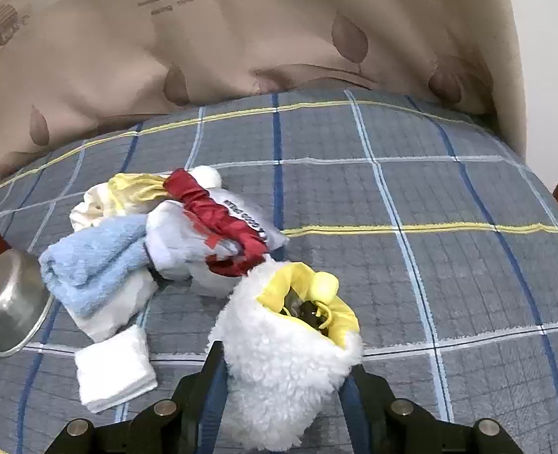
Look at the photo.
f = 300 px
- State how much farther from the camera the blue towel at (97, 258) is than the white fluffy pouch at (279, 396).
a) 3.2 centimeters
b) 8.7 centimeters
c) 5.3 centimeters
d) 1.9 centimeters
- b) 8.7 centimeters
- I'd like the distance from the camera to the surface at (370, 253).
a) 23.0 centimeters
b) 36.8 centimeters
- a) 23.0 centimeters
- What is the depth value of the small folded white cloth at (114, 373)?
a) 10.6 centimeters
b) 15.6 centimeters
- b) 15.6 centimeters
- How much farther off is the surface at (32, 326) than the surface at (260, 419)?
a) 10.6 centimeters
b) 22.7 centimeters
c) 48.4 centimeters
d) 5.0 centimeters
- a) 10.6 centimeters
